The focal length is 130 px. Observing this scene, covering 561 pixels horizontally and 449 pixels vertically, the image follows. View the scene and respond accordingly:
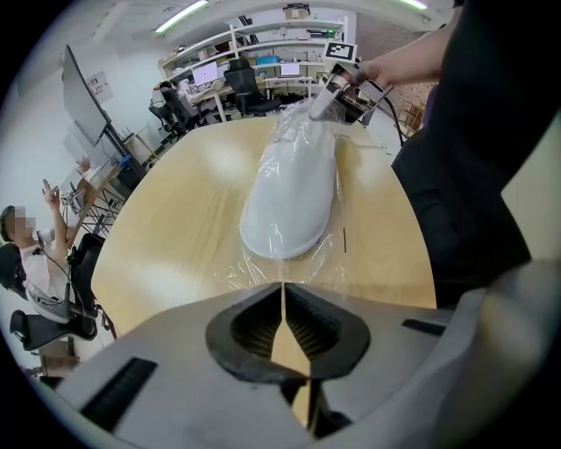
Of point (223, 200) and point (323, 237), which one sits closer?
point (323, 237)

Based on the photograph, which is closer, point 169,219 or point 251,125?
point 169,219

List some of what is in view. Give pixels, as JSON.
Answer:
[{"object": "clear plastic bag", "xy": [330, 254]}]

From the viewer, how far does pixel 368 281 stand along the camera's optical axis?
0.114 metres

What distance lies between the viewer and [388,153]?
1.432m

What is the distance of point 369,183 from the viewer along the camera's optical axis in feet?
0.593

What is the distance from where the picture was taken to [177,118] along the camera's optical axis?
56.31 inches

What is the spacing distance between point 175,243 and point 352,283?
0.731 ft

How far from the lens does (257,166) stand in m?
0.221

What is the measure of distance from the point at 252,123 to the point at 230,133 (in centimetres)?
8.2

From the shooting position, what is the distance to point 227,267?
0.134m

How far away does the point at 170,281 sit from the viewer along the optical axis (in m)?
0.127

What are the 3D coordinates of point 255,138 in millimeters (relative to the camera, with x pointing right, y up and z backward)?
(-64, 197, -285)

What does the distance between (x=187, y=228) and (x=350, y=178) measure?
254 mm

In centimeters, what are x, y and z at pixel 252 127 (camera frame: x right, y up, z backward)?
(-8.2, 26.1, -32.5)

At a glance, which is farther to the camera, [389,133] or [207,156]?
[389,133]

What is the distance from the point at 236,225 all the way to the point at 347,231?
134 millimetres

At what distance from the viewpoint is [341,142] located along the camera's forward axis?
250mm
